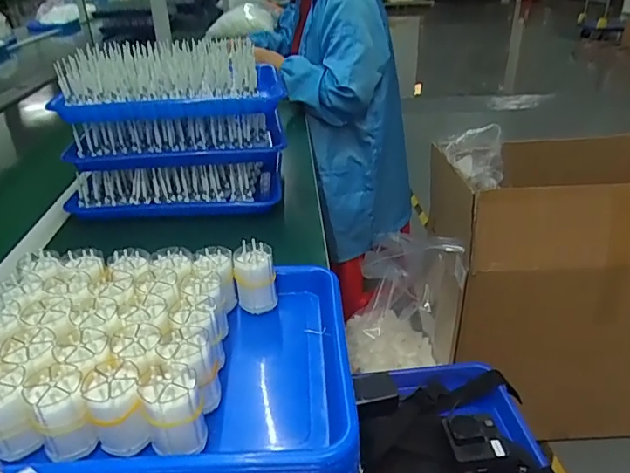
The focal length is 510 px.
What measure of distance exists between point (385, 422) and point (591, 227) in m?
0.633

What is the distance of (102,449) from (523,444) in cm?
56.6

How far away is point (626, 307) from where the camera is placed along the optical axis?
1.055m

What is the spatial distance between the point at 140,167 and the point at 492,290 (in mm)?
718

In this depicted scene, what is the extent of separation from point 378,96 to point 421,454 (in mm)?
846

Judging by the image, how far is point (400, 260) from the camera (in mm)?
1268

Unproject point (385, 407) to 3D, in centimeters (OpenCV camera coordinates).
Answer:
(10.7, 26.0, 76.9)

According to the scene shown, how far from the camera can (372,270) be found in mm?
1302

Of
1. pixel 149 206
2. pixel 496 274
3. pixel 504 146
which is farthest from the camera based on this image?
pixel 504 146

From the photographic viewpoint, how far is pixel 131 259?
1.624 ft

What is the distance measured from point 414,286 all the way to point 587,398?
0.489m

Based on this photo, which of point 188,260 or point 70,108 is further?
point 70,108

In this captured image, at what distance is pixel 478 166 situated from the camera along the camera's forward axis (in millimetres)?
1152

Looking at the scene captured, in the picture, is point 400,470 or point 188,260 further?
point 400,470

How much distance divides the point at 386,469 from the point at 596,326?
0.644 meters

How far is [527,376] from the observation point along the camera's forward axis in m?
1.194

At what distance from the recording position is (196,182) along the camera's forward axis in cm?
80.5

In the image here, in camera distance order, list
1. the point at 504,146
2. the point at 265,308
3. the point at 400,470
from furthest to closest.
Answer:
the point at 504,146 > the point at 400,470 > the point at 265,308

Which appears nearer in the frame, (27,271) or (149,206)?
(27,271)

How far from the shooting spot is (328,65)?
1181 mm

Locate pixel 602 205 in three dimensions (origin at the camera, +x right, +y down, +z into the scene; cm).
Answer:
(57.6, -6.2, 101.6)

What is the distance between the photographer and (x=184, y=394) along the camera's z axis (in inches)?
13.66

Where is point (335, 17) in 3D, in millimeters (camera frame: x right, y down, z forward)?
(47, -505, 1167)
